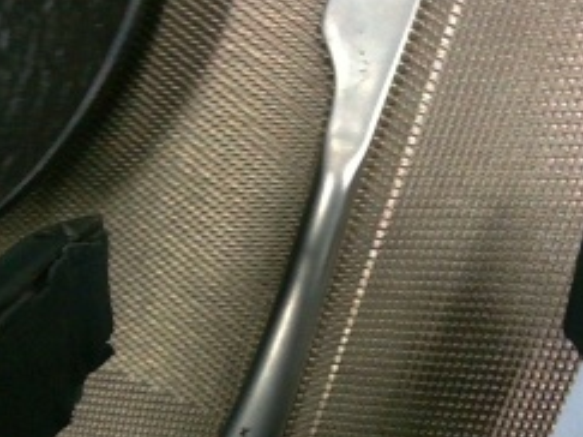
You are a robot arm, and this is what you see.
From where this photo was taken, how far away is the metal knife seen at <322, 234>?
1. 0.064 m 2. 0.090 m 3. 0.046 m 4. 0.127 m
4

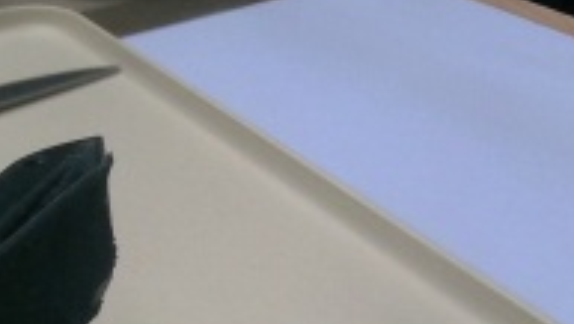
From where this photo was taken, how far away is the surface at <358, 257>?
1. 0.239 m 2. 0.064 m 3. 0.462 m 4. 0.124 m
1

